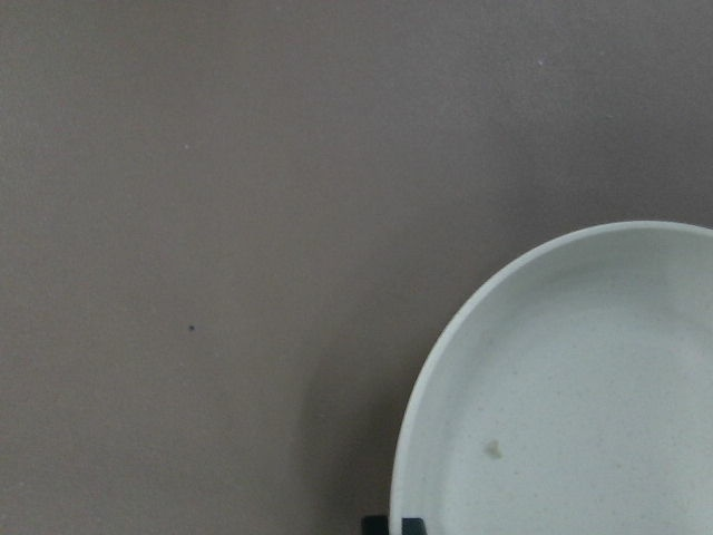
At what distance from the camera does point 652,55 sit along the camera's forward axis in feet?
0.74

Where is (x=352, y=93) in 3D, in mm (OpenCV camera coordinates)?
(-2, -67, 196)

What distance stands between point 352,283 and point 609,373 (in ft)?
0.33

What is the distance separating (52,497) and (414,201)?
0.15 m

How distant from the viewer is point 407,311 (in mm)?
184

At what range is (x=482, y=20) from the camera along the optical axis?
0.698ft

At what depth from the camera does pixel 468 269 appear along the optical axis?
7.53 inches

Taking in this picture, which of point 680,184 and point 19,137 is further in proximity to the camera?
point 680,184

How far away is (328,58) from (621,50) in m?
0.13

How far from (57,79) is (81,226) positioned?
0.05m

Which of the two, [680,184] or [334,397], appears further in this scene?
[680,184]

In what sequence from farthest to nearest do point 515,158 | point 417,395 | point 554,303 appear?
point 515,158 → point 554,303 → point 417,395

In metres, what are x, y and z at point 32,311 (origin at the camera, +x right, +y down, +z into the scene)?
(-0.102, 0.013, 0.163)

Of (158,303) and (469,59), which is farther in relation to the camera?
(469,59)

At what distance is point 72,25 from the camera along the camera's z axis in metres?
0.18

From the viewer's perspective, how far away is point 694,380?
7.62 inches

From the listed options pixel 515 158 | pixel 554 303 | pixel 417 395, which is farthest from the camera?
pixel 515 158

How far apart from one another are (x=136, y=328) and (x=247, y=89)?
0.305 feet

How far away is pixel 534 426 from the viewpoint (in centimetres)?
17.8

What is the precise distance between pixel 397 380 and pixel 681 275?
0.356 ft

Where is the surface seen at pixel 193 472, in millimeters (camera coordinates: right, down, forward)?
(-51, 63, 162)

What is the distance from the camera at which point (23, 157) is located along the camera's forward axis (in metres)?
0.17

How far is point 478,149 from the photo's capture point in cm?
20.1
